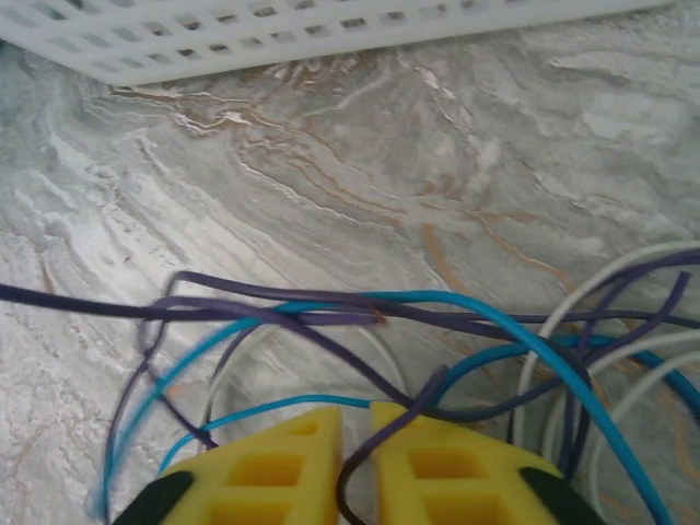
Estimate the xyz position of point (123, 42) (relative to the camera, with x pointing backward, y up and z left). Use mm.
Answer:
(-122, 64, 66)

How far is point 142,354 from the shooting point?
130mm

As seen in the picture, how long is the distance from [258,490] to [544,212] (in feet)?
0.304

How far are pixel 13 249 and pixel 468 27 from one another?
0.174m

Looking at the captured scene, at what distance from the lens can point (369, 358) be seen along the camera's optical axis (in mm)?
112

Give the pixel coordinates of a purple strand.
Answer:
(347, 473)

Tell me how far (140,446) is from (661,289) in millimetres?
143

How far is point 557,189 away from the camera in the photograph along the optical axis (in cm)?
11.1

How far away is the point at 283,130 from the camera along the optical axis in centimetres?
13.9

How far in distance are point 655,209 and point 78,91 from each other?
0.204 metres

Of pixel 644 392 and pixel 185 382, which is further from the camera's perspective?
pixel 185 382

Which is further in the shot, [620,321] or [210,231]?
[210,231]

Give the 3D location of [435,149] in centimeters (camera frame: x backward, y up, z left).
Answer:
(-12.3, 3.3, -2.4)

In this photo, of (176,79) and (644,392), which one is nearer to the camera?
(644,392)

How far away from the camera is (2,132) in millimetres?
175

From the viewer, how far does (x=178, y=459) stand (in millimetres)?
118

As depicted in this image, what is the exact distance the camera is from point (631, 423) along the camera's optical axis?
9.3 centimetres

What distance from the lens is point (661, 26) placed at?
0.116m
